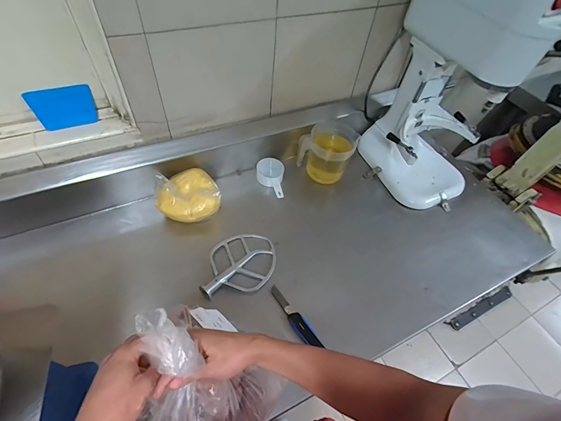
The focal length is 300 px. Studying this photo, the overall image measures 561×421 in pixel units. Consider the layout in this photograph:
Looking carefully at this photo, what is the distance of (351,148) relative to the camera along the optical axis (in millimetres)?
928

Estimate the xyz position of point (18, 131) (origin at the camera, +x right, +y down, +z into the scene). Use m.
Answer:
(-0.603, -0.182, 0.691)

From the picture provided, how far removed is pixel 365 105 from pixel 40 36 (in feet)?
2.864

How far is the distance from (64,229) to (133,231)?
0.514 feet

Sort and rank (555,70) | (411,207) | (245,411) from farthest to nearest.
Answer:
1. (555,70)
2. (411,207)
3. (245,411)

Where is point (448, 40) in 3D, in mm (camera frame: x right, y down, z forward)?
(510, -515, 913)

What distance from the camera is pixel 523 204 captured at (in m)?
1.009

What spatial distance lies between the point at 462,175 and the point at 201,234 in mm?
865

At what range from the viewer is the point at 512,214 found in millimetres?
982

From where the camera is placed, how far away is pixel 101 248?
0.765 metres

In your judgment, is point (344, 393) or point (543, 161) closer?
point (344, 393)

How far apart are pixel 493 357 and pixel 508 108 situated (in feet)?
4.011

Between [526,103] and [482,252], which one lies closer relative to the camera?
[482,252]

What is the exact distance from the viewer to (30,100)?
0.664 meters

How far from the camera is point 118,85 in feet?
2.196

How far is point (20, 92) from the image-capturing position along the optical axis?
0.648 m

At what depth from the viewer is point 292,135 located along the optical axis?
951mm

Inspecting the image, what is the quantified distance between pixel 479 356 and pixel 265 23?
1.699 meters

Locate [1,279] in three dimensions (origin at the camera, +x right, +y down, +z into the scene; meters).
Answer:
(-0.642, 0.158, 0.692)

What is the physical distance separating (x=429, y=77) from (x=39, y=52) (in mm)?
929

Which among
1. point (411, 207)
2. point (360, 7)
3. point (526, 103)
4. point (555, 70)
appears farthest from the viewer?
point (526, 103)

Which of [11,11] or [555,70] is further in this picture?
[555,70]

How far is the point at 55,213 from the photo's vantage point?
76.5 cm
